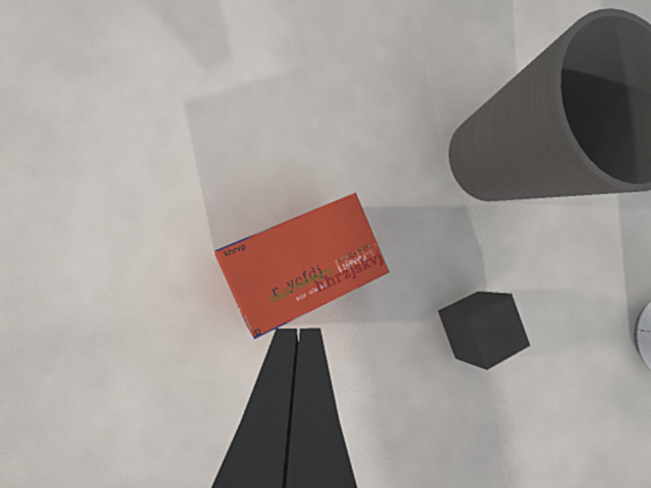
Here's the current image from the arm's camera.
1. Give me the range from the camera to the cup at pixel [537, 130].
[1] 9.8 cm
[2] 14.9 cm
2
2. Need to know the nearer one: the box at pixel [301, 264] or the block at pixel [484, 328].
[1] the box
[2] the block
1
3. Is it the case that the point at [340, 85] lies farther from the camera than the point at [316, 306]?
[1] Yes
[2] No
1
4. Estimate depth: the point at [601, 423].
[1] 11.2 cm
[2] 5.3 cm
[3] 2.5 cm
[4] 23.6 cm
4
